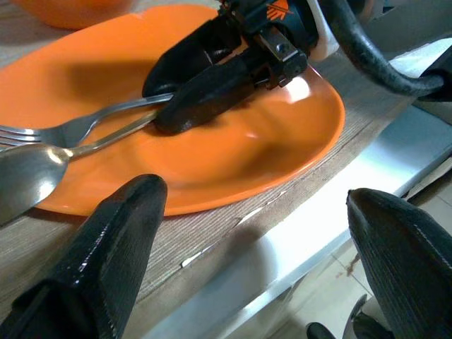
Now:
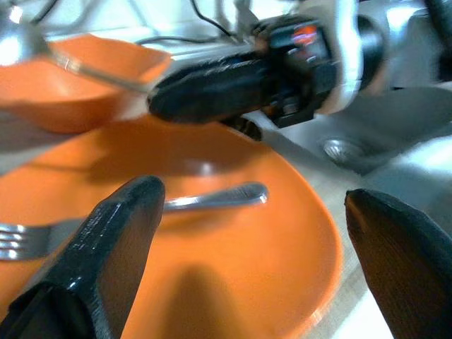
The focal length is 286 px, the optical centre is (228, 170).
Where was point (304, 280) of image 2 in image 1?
[306, 139]
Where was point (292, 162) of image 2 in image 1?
hidden
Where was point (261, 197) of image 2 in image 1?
hidden
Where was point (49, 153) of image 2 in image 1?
[57, 43]
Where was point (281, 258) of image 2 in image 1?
[286, 126]
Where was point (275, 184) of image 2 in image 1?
hidden
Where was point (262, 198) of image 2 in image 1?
hidden
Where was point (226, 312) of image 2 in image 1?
[238, 162]
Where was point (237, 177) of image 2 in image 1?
hidden
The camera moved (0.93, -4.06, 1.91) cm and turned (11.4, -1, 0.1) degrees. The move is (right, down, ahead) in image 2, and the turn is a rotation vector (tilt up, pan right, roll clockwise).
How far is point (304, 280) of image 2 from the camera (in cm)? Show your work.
Same point in image 1: (306, 139)
Lens distortion: small
With the camera's turn undone = (306, 139) rotated by (-11.4, 1, -0.1) degrees = (311, 196)
Disparity in y = 196 − 280 = -84 px
Pixels from centre = 196 − 170 = 26 px
Depth = (focal length × move down − pixels from centre × move ahead) / disparity = (286 × (-4.06) − 26 × 1.91) / (-84) = (-1161.16 − 49.66) / (-84) = -1210.82 / (-84) = 14.4 cm
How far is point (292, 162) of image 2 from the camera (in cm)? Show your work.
Same point in image 1: hidden, so can't triangulate
Depth by eye ≈ 22.8 cm
